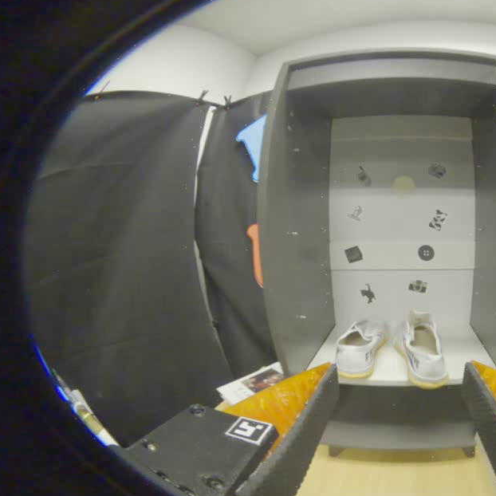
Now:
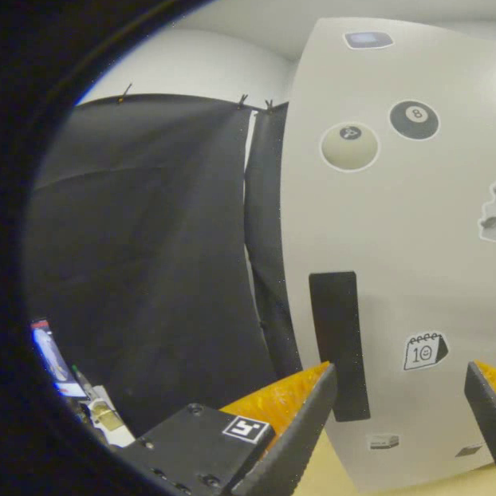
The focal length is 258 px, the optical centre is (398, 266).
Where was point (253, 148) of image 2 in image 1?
[207, 145]
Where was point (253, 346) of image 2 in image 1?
[208, 345]
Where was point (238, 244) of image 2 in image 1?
[190, 241]
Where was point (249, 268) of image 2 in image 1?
[200, 266]
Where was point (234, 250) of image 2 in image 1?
[185, 248]
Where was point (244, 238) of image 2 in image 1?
[195, 235]
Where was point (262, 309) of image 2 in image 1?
[214, 308]
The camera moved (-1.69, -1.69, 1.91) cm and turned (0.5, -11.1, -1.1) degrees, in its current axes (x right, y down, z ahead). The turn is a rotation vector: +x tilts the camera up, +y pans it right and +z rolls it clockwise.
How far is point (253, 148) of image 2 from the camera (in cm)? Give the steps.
In image 1: (207, 145)
Lens distortion: too large to triangulate
Depth by eye ≈ 91.2 cm
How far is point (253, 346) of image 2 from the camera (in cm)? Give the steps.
In image 1: (208, 345)
Lens distortion: too large to triangulate
Depth by eye ≈ 92.3 cm
